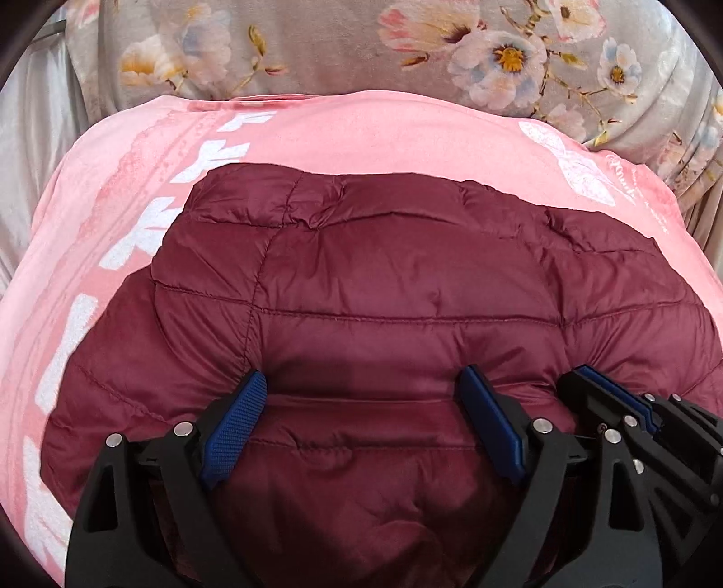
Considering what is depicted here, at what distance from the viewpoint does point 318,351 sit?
0.110 m

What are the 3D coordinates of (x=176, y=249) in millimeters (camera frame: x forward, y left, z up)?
(137, 110, 26)

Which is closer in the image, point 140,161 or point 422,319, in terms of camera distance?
point 422,319

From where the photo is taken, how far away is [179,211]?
0.234 metres

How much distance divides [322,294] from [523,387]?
0.101 metres

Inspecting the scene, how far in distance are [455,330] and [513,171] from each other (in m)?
0.301

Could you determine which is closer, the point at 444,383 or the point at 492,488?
the point at 492,488

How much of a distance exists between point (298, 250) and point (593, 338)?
0.556 ft

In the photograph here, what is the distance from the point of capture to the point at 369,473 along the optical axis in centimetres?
8.1

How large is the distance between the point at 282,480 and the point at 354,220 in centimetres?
13.1

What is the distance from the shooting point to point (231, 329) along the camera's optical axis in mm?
113

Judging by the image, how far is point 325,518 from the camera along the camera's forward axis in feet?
0.221

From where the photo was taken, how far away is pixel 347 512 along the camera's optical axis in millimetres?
70

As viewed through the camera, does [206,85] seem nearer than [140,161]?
No

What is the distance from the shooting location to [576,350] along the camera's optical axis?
112 mm

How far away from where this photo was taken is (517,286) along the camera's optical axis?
0.411ft

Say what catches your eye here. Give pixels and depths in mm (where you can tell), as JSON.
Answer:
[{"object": "quilted maroon puffer jacket", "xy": [407, 281], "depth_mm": 124}, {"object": "grey floral bedcover", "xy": [344, 50]}, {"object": "pink blanket", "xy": [371, 136], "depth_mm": 338}]

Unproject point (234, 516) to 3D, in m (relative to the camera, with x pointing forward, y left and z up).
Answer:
(0.063, 0.042, -0.074)
